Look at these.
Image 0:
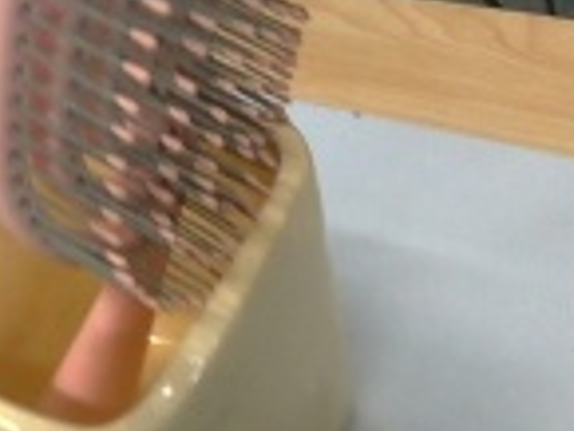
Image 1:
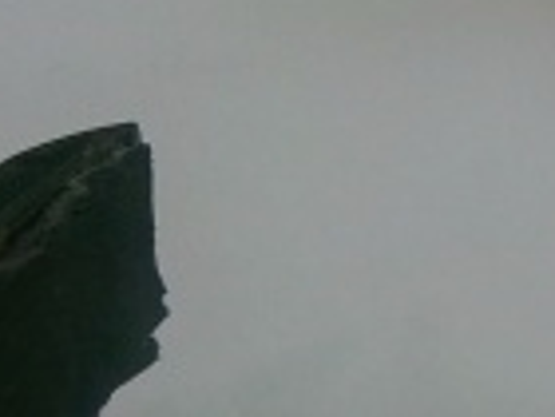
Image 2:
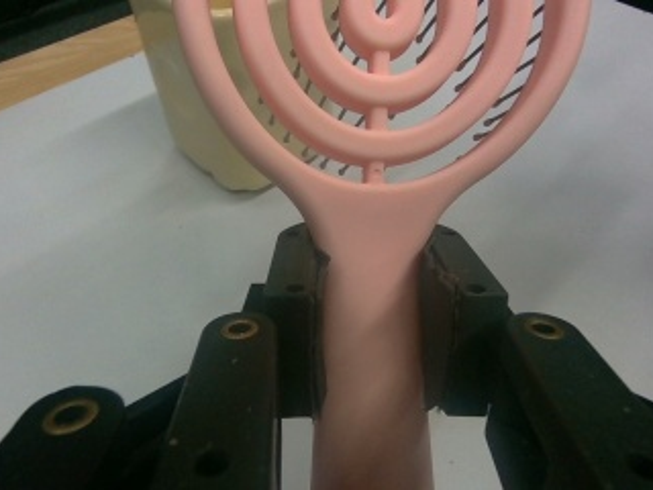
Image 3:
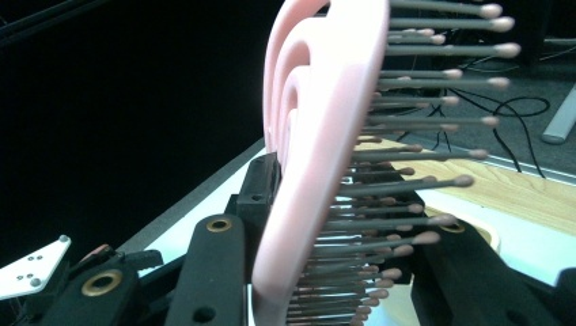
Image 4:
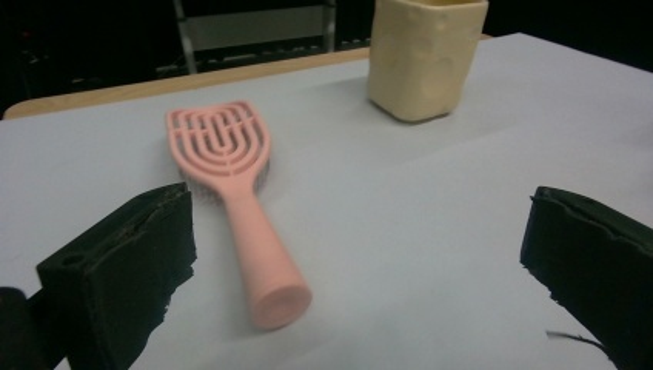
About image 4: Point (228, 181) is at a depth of 0.223m.
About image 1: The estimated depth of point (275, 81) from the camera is 0.250m.
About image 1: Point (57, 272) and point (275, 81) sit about 0.178m from each other.
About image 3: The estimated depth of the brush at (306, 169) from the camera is 0.048m.
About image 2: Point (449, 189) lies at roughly 0.073m from the camera.
